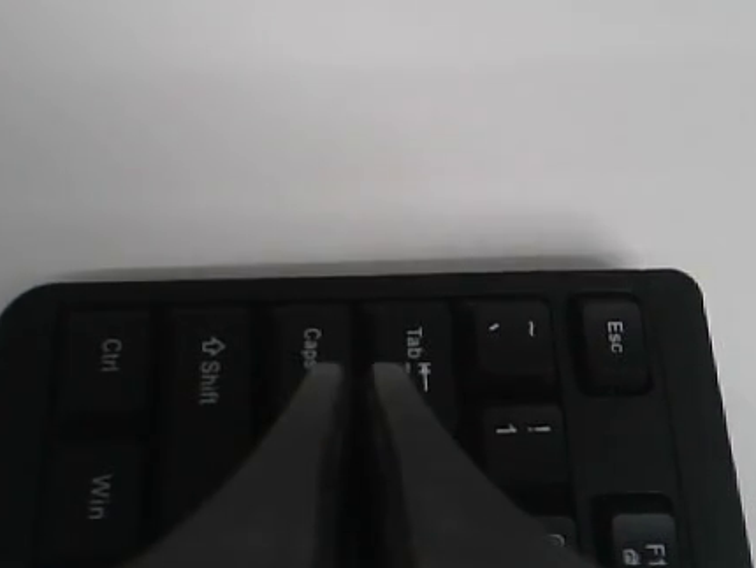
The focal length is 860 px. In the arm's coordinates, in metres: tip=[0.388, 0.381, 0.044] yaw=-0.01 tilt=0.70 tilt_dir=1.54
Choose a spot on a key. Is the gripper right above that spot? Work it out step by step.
Key: at (208, 396)
Spot straight below the gripper: (341, 492)
Gap right in the image ≈ -0.025 m
Gap up in the image ≈ 0.016 m
Image right, in the arm's axes = (cos(yaw), sin(yaw)) = (cos(-0.01), sin(-0.01)) = (1.000, -0.010)
Image up, in the arm's axes = (-sin(yaw), cos(yaw)) = (0.010, 1.000)
Move = gap right × image right + gap up × image up = -0.025 × (1.000, -0.010) + 0.016 × (0.010, 1.000) = (-0.025, 0.016) m
Target = tip + move = (0.388, 0.381) + (-0.025, 0.016) = (0.363, 0.397) m
Distance to move = √((-0.025)² + 0.016²) = 0.030 m
Lined up (within 0.02 m)? 0.030 ≥ 0.02, so no
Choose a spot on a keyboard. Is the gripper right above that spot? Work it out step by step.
Keyboard: at (125, 396)
Spot straight below the gripper: (341, 492)
Gap right in the image ≈ -0.039 m
Gap up in the image ≈ 0.016 m
Image right, in the arm's axes = (cos(yaw), sin(yaw)) = (cos(-0.01), sin(-0.01)) = (1.000, -0.010)
Image up, in the arm's axes = (-sin(yaw), cos(yaw)) = (0.010, 1.000)
Move = gap right × image right + gap up × image up = -0.039 × (1.000, -0.010) + 0.016 × (0.010, 1.000) = (-0.039, 0.016) m
Target = tip + move = (0.388, 0.381) + (-0.039, 0.016) = (0.349, 0.397) m
Distance to move = √((-0.039)² + 0.016²) = 0.042 m
Lined up (within 0.02 m)? 0.042 ≥ 0.02, so no
